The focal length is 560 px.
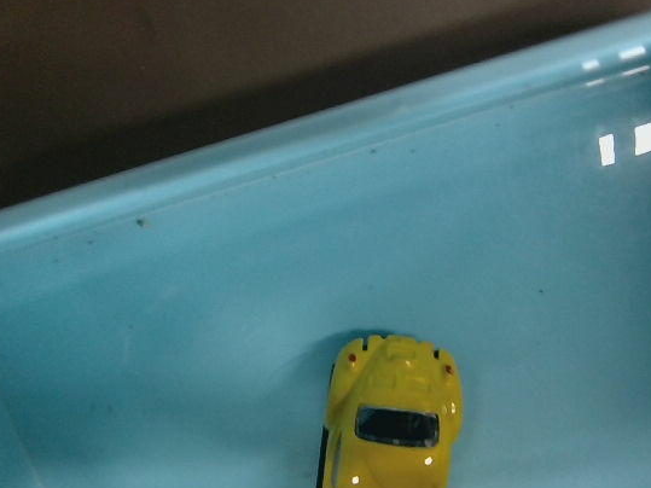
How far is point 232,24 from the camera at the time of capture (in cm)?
18.0

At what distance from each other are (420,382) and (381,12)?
117mm

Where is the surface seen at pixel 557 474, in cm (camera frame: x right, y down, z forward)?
(8.8, 8.7, 20.8)

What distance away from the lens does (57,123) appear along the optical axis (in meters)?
0.190

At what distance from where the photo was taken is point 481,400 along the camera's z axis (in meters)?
0.203

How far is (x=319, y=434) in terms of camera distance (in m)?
0.208

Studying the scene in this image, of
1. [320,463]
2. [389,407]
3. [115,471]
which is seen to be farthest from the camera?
[115,471]

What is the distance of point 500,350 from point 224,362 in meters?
0.100

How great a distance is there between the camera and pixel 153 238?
0.645ft

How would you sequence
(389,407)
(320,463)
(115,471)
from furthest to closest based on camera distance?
(115,471), (320,463), (389,407)

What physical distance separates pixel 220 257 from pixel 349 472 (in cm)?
8.3

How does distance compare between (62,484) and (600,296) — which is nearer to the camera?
(600,296)

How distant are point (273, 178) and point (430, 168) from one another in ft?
0.173

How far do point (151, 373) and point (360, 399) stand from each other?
82mm

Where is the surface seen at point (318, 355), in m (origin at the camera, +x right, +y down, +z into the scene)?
(-0.003, 0.040, 0.202)

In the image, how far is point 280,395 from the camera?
205 mm

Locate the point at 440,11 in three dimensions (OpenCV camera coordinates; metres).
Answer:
(0.036, -0.073, 0.175)

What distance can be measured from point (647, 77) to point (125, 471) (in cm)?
23.1

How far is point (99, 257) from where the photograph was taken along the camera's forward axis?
0.199 metres

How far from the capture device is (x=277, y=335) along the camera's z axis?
0.201 m

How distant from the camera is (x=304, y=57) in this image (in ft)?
0.592

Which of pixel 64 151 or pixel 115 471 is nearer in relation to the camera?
pixel 64 151
